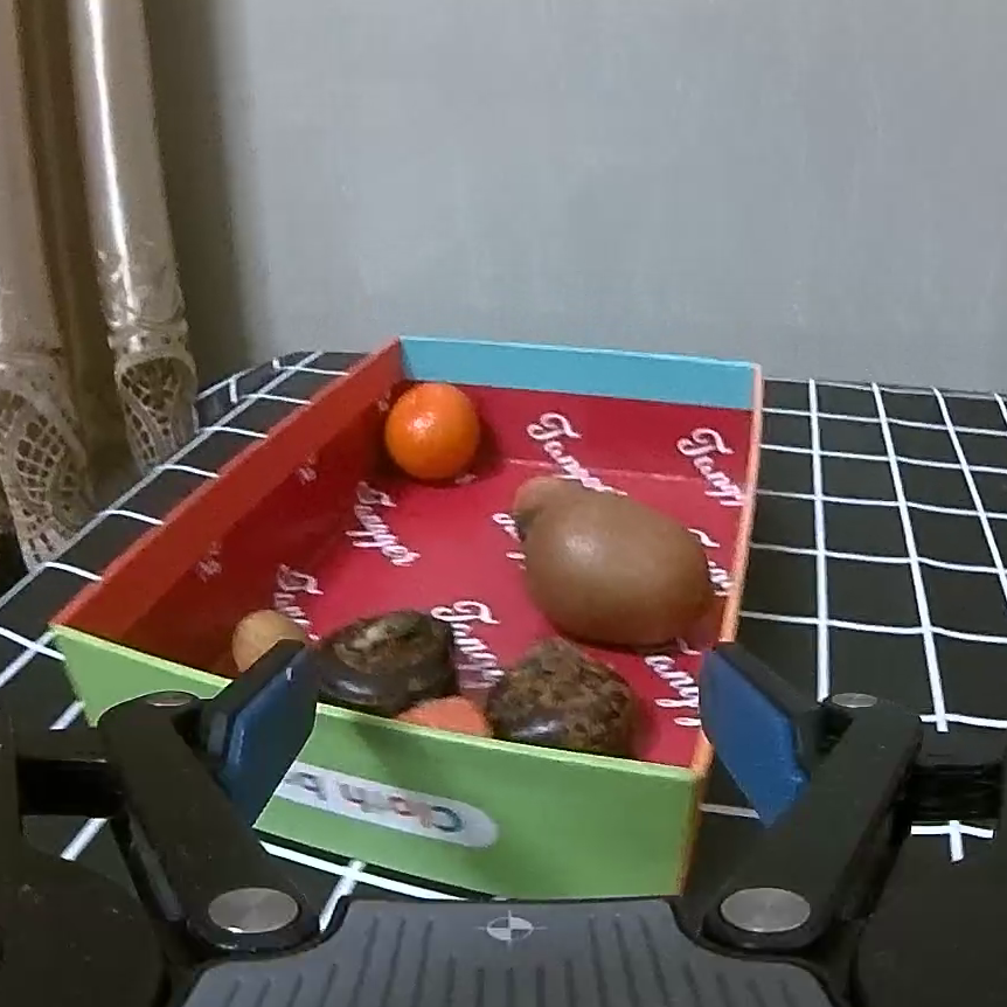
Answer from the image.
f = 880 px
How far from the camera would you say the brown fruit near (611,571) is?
0.263 m.
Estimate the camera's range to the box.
0.338 m.
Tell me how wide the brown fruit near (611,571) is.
0.058 m.
